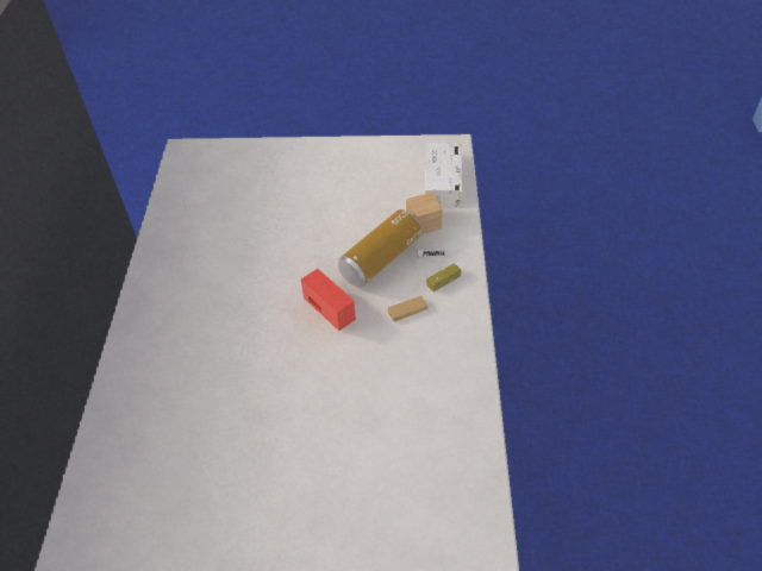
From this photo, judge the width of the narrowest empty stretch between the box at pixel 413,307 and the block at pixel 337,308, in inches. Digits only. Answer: 2
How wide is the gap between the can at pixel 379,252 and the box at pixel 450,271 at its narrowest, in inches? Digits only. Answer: 2
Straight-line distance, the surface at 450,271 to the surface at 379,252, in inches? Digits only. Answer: 4
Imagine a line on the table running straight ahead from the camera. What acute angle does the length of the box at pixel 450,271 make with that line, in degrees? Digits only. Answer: 56
